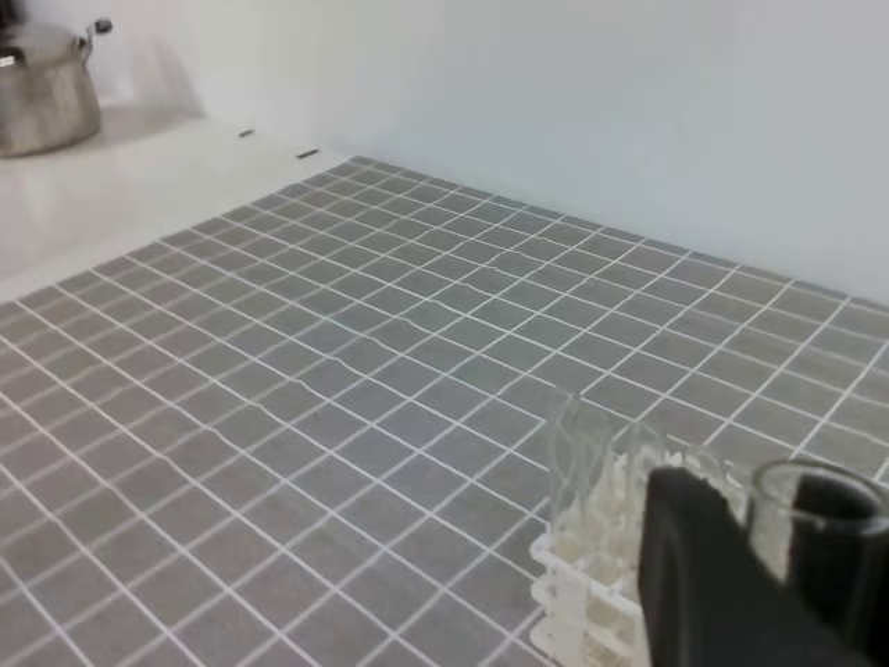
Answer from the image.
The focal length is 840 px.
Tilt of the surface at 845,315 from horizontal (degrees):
0
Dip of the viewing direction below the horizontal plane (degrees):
31
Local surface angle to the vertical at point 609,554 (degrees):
88
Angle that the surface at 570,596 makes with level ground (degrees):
89
